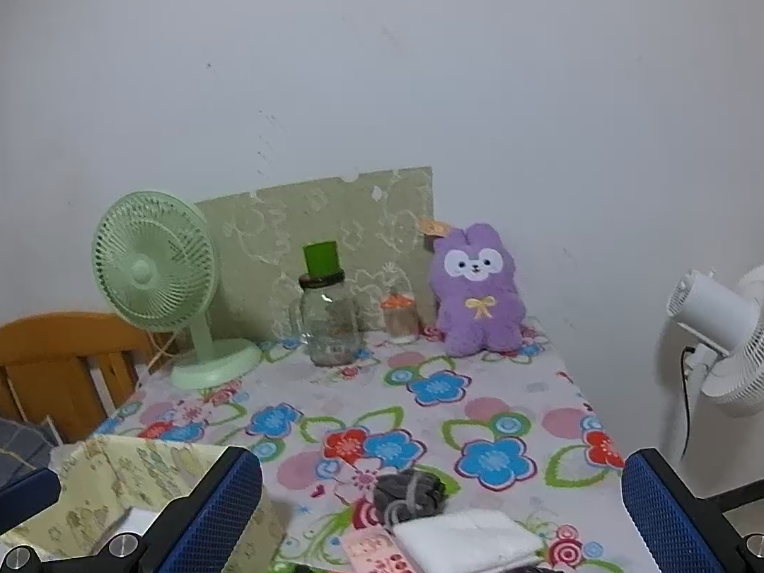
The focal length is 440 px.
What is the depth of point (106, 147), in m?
0.640
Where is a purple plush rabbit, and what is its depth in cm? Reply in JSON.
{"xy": [479, 288], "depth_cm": 65.5}
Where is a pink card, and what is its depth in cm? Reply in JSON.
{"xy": [385, 561], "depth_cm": 29.2}
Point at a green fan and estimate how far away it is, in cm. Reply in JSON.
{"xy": [153, 273], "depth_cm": 51.1}
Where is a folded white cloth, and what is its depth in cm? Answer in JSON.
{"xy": [470, 540], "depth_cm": 27.7}
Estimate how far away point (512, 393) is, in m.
0.541
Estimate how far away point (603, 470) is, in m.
0.385
